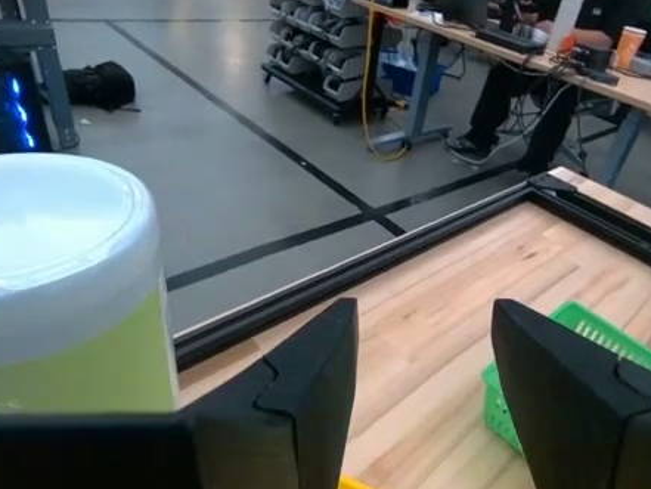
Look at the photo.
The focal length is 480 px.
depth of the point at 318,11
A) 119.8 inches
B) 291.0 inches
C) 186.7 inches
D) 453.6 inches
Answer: A
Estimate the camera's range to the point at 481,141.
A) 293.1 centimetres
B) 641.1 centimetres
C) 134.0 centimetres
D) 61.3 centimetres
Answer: A
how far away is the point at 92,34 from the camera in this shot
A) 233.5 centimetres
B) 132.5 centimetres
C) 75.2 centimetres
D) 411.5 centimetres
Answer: D
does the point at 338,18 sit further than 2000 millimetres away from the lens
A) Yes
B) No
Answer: A
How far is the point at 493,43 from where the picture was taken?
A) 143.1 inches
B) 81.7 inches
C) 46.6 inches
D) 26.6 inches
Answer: B
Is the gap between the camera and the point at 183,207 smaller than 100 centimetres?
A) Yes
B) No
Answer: B
